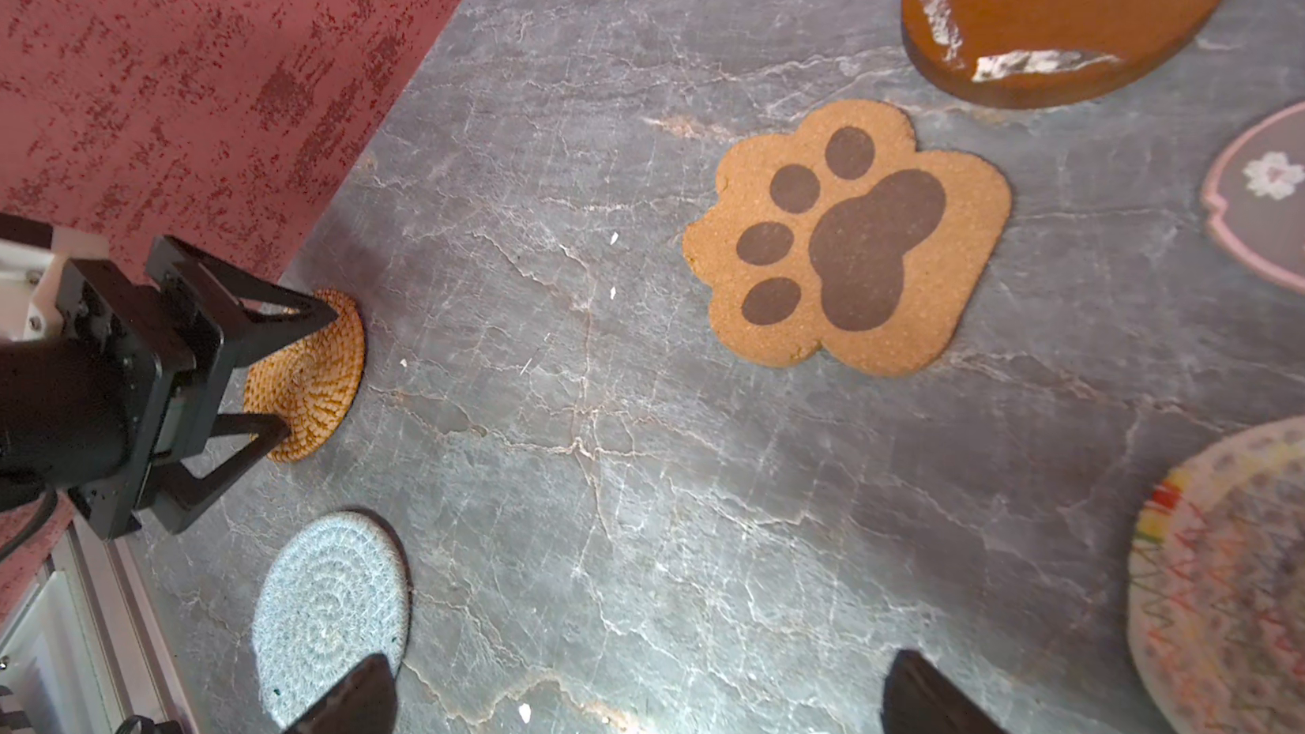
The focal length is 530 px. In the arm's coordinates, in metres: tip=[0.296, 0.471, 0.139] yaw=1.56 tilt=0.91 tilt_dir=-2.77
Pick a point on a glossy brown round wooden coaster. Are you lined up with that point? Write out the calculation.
Glossy brown round wooden coaster: at (1043, 11)
Spot straight below the gripper: (765, 638)
Error right in the picture ≈ 0.131 m
Error up in the picture ≈ 0.211 m
Picture right, in the arm's axes = (cos(yaw), sin(yaw)) = (cos(1.56), sin(1.56)) = (0.011, 1.000)
Picture up, in the arm's axes = (-sin(yaw), cos(yaw)) = (-1.000, 0.011)
Move = error right * picture right + error up * picture up = 0.131 * (0.011, 1.000) + 0.211 * (-1.000, 0.011) = (-0.210, 0.133) m
Goal = tip + move = (0.296, 0.471) + (-0.210, 0.133) = (0.086, 0.604) m
Distance to move = sqrt((-0.210)^2 + 0.133^2) = 0.249 m
Lined up (within 0.02 m)? 0.249 >= 0.02, so no
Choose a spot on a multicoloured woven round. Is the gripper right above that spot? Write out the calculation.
Multicoloured woven round: at (1265, 551)
Spot straight below the gripper: (765, 638)
Error right in the picture ≈ 0.142 m
Error up in the picture ≈ 0.025 m
Picture right, in the arm's axes = (cos(yaw), sin(yaw)) = (cos(1.56), sin(1.56)) = (0.011, 1.000)
Picture up, in the arm's axes = (-sin(yaw), cos(yaw)) = (-1.000, 0.011)
Move = error right * picture right + error up * picture up = 0.142 * (0.011, 1.000) + 0.025 * (-1.000, 0.011) = (-0.023, 0.142) m
Goal = tip + move = (0.296, 0.471) + (-0.023, 0.142) = (0.273, 0.613) m
Distance to move = sqrt((-0.023)^2 + 0.142^2) = 0.144 m
Lined up (within 0.02 m)? 0.144 >= 0.02, so no
